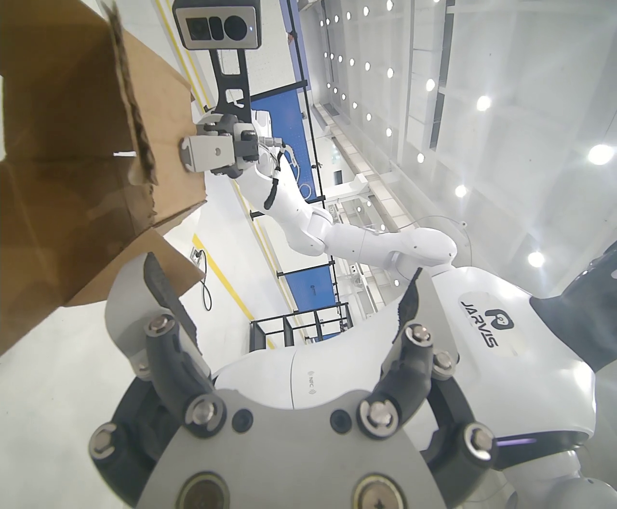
Estimate depth: point (x=240, y=268). Use cm. Answer: 264
Taking 200cm as the threshold, is point (x=243, y=308) beyond it from the camera? Answer: Yes.
which is nearer, point (x=392, y=37) or point (x=322, y=268) Answer: point (x=322, y=268)
Can you tell if point (x=433, y=128) is more than 300cm away from the camera? Answer: Yes.
